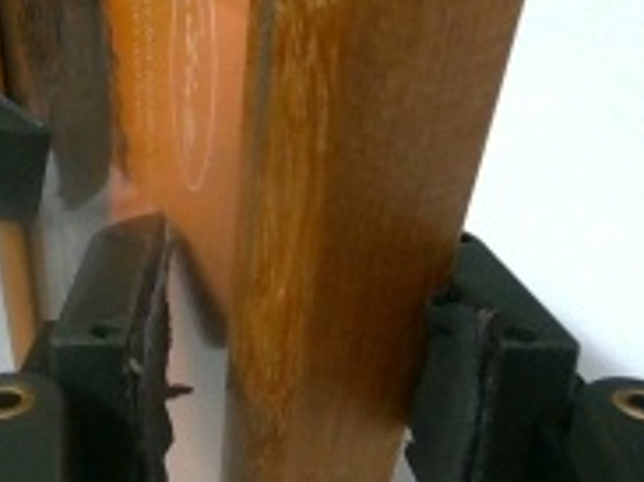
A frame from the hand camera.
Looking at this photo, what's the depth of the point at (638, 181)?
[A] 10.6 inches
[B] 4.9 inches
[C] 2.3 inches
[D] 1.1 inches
A
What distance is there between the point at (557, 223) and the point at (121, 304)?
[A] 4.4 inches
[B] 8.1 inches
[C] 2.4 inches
B
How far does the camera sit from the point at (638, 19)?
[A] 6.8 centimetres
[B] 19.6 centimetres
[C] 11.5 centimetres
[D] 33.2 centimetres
D
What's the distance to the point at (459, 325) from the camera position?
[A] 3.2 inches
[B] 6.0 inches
A
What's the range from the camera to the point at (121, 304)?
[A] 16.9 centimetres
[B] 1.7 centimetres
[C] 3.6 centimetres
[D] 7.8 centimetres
D
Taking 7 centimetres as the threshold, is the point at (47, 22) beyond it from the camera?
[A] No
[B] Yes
B
